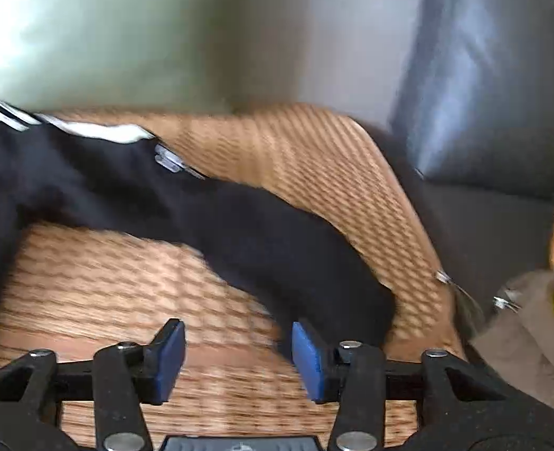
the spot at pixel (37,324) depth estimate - 284 millimetres
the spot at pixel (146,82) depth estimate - 472 millimetres
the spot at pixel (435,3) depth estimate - 513 millimetres
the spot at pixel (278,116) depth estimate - 603 millimetres
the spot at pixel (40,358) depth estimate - 77 millimetres
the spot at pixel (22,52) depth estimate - 414 millimetres
